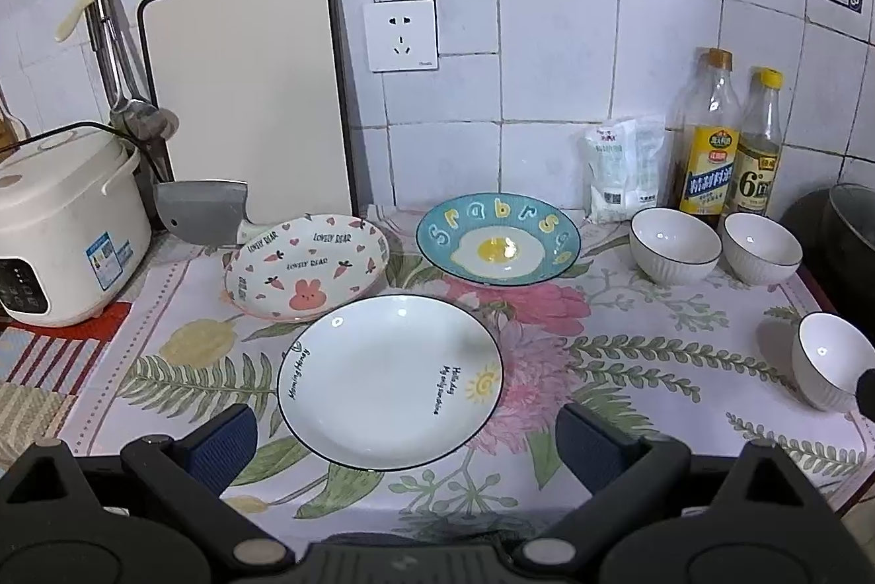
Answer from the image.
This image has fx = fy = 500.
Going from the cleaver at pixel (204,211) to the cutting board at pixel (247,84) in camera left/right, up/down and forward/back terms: 3 inches to the right, 6 inches up and 3 inches back.
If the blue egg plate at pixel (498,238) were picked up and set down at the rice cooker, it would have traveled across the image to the left.
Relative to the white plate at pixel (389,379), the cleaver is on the left in the image.
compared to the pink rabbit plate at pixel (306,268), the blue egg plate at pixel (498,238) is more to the right in this shot.
